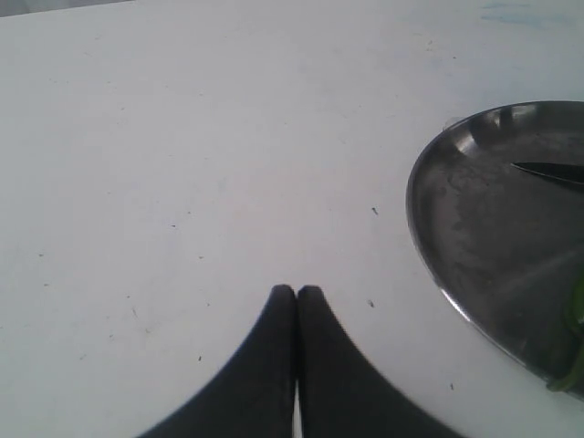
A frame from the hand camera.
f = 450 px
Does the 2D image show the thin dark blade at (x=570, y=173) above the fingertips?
yes
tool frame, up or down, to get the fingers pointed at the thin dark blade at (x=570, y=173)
down
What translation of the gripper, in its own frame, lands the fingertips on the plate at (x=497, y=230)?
130 mm right, 48 mm down and 161 mm forward
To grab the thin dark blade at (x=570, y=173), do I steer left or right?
right
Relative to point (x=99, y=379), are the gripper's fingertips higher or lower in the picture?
higher
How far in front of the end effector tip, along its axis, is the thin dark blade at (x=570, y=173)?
206 mm
